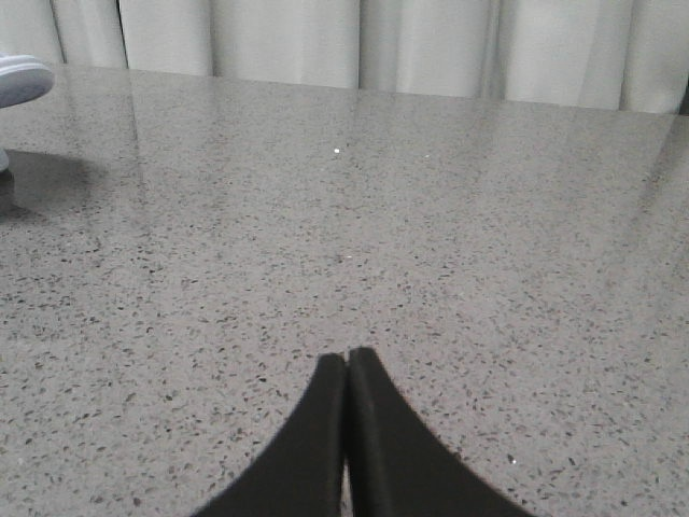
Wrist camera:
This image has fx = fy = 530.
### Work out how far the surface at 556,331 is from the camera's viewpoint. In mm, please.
239 mm

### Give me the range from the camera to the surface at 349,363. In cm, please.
10.7 cm

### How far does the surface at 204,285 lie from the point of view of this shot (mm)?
252 mm

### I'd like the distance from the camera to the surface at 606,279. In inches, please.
11.0 in

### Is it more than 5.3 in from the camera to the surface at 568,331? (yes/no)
yes

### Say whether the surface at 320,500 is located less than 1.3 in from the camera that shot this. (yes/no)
no

